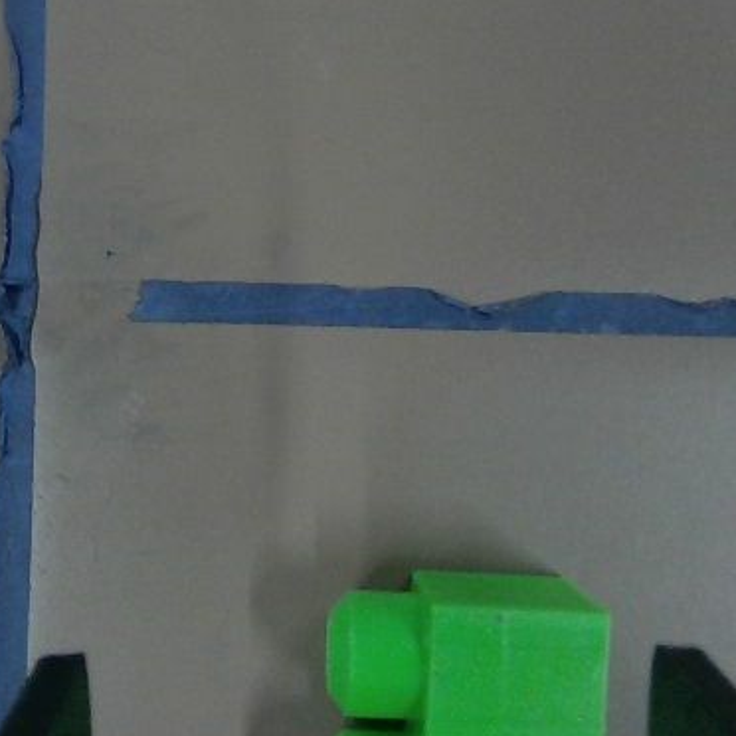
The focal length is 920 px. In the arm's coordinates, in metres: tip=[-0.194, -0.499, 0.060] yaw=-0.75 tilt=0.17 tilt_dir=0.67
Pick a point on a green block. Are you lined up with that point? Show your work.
Green block: at (465, 677)
Spot straight below the gripper: (347, 617)
Offset right in the image: about 0.024 m
Offset up in the image: about -0.011 m
Image right, in the arm's axes = (cos(yaw), sin(yaw)) = (cos(-0.75), sin(-0.75)) = (0.732, -0.682)
Image up, in the arm's axes = (-sin(yaw), cos(yaw)) = (0.682, 0.732)
Move = offset right * image right + offset up * image up = 0.024 * (0.732, -0.682) + (-0.011) * (0.682, 0.732) = (0.010, -0.024) m
Target = tip + move = (-0.194, -0.499) + (0.010, -0.024) = (-0.184, -0.523) m
Length of the move = sqrt(0.010^2 + (-0.024)^2) = 0.026 m
Lined up (within 0.02 m)? 0.026 >= 0.02, so no
